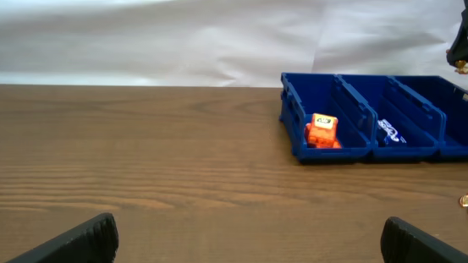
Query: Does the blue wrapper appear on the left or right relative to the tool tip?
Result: In the photo, the blue wrapper is found to the right of the gripper.
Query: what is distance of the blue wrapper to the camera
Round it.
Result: The camera is separated from the blue wrapper by 40 cm.
